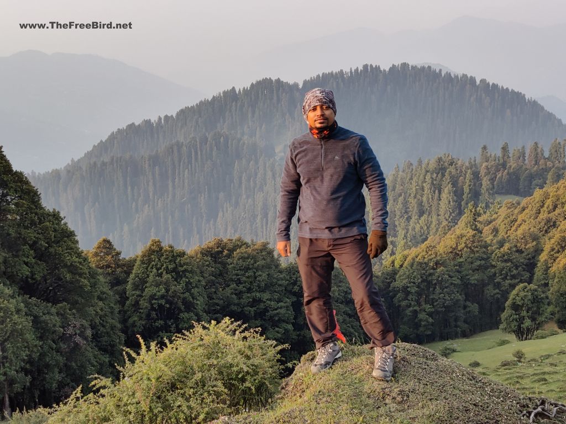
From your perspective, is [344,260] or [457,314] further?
[457,314]

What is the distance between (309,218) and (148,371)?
2.37 meters

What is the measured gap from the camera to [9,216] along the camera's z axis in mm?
25672

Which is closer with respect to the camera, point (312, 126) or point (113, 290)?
point (312, 126)

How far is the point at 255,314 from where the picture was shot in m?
40.9

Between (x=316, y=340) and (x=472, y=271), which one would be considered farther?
(x=472, y=271)

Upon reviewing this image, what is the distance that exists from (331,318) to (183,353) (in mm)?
1761

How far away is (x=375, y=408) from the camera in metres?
5.09

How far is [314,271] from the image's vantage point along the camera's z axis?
5.95 meters

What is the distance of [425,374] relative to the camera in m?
5.84

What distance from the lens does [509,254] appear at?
65.1 meters

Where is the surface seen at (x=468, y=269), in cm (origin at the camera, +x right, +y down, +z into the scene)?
(2322, 714, 6512)

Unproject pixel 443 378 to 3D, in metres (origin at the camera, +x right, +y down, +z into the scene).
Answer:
(1.80, 1.87, 5.84)

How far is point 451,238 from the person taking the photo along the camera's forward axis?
228ft

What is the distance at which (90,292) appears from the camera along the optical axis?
2764 cm

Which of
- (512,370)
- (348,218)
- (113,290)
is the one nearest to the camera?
(348,218)

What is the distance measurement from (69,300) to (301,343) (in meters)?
20.9

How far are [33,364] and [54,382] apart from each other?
49.5 inches

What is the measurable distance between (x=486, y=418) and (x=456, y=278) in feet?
195

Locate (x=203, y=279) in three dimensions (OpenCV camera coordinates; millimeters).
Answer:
(-6078, 5147, 39969)

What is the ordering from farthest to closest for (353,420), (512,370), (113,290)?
(113,290) > (512,370) > (353,420)

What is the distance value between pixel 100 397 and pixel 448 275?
6043 cm

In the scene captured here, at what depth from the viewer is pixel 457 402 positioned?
5.38 m
